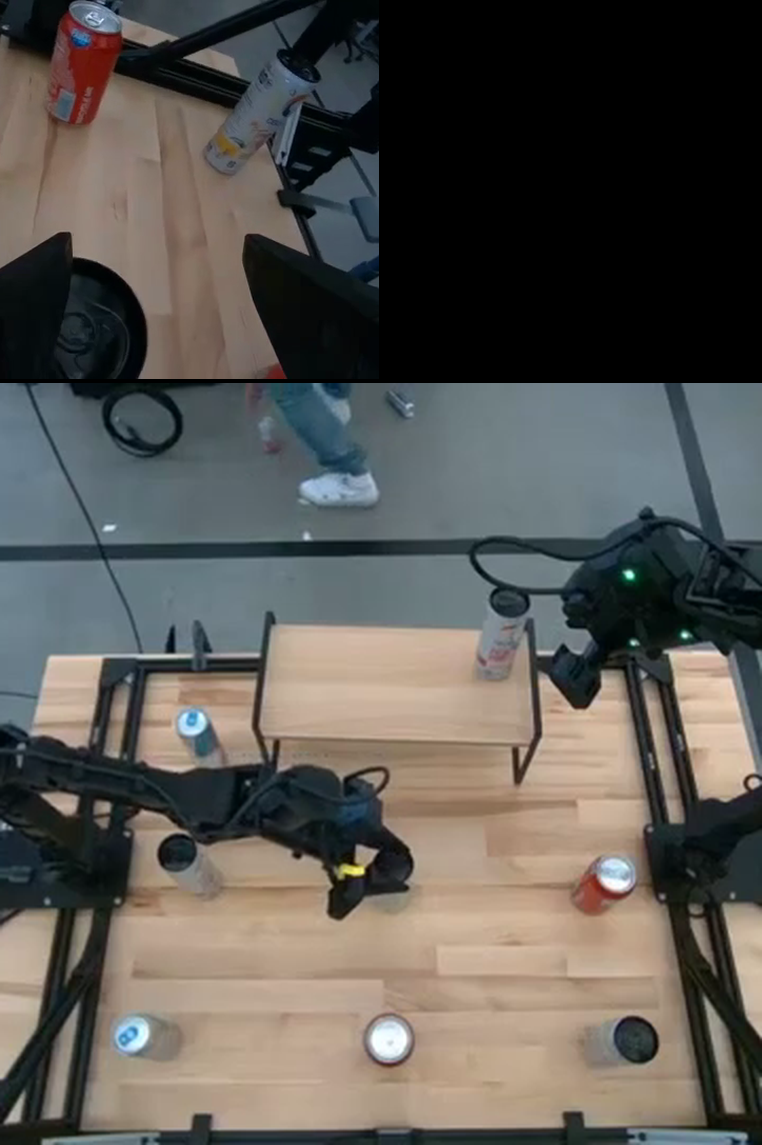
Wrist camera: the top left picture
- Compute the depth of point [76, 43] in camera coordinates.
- Roughly 31.2 cm.
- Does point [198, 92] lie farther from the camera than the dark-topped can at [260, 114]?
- Yes.
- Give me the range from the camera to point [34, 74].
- 41.5 cm, roughly.
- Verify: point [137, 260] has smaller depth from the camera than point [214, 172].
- Yes.
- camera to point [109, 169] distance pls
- I'd say 37.9 cm.
